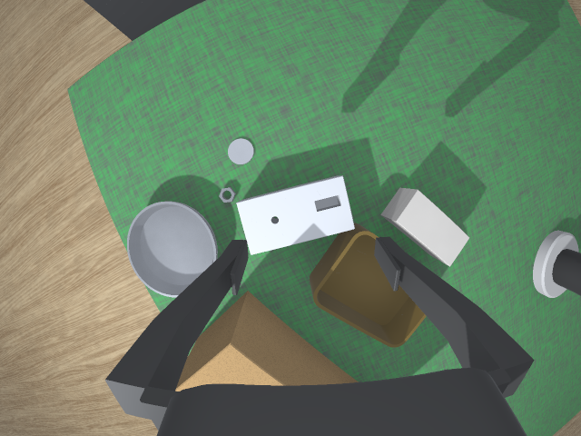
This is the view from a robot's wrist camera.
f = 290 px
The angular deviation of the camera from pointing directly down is 8°.
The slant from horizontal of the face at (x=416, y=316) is 89°.
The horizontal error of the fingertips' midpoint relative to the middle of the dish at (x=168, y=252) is 13 centimetres.
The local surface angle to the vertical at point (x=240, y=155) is 90°.
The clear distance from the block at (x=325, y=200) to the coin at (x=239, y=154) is 3 centimetres.
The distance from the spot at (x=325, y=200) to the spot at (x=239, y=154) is 9 centimetres.
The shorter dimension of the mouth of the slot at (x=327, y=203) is 1 centimetre.
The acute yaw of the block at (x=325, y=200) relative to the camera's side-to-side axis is 14°.
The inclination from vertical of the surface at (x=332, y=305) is 0°.
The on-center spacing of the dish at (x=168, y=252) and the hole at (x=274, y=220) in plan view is 10 centimetres.
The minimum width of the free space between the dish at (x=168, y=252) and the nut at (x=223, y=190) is 2 centimetres.
